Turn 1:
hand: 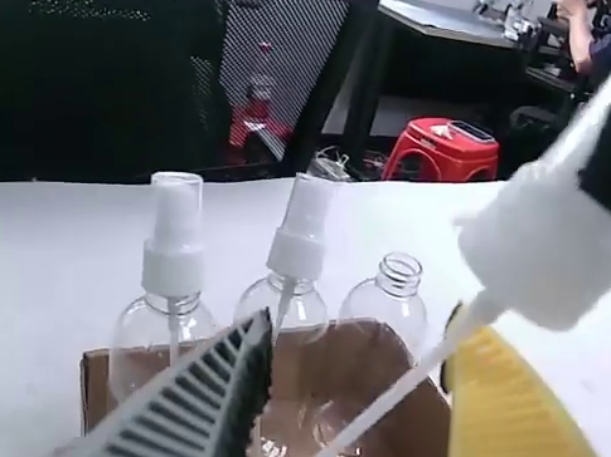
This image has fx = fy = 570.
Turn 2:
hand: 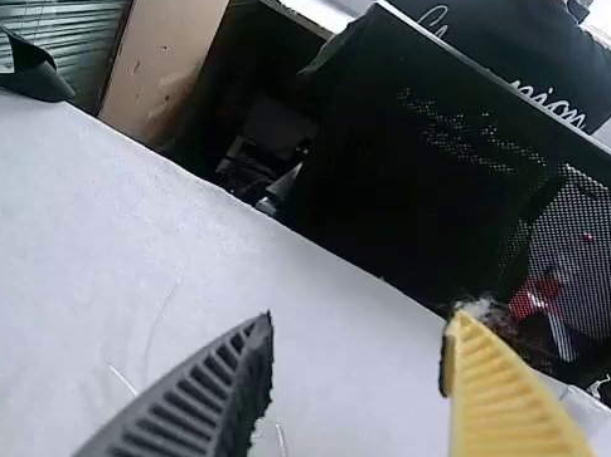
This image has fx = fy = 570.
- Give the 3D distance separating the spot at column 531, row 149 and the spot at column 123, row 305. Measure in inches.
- Approx. 19.8 inches
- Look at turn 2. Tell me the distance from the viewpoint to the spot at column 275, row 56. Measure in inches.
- Approx. 77.8 inches
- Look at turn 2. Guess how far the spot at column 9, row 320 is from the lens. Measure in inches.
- Approx. 13.5 inches
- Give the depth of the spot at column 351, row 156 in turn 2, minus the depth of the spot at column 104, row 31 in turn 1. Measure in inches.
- 4.9 inches
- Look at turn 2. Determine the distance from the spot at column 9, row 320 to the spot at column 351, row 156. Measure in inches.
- Approx. 19.8 inches
